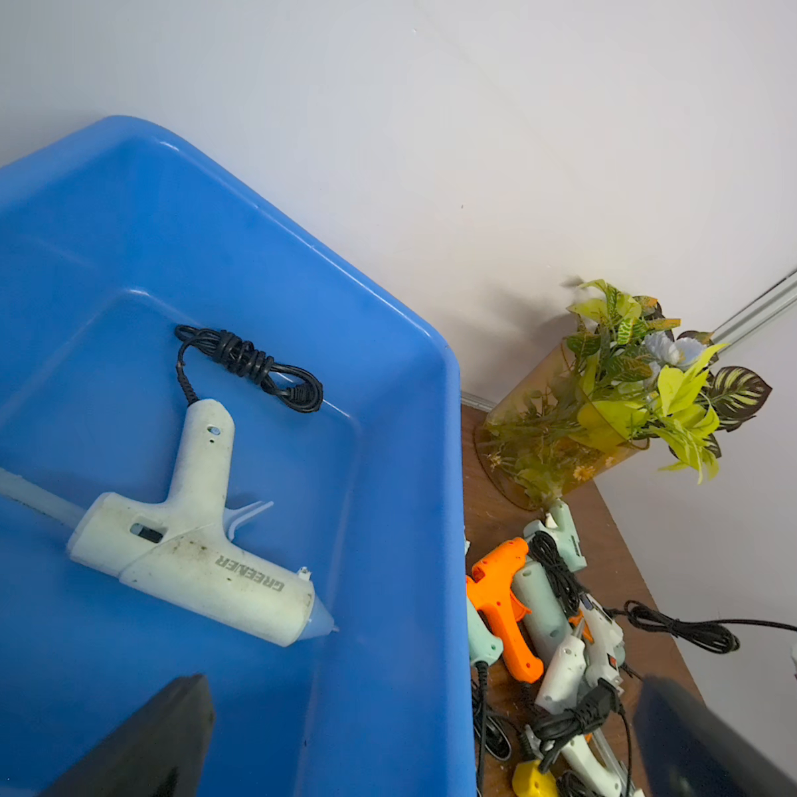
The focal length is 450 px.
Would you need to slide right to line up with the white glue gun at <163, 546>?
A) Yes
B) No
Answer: B
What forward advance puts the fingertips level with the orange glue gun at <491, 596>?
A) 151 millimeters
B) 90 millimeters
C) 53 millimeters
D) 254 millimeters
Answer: D
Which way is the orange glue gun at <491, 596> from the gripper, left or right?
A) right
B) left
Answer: A
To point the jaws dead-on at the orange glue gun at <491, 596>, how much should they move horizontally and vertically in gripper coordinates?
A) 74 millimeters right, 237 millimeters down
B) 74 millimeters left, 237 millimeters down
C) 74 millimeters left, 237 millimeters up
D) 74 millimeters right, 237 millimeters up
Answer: A
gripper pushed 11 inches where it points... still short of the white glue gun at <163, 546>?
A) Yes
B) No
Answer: B
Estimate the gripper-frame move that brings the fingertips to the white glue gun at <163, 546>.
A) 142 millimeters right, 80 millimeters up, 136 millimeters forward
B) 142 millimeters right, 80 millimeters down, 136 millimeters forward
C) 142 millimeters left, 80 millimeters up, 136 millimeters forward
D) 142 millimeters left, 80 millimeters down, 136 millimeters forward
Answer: D
